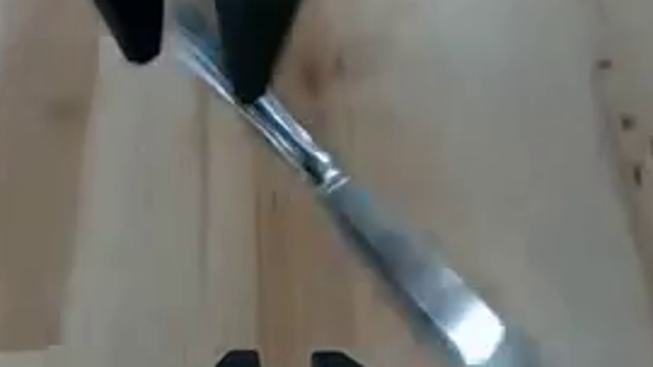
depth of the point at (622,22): 0.294 metres
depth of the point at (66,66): 0.293 metres
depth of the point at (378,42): 0.293 metres
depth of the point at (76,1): 0.316 metres
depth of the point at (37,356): 0.218 metres
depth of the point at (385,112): 0.272 metres
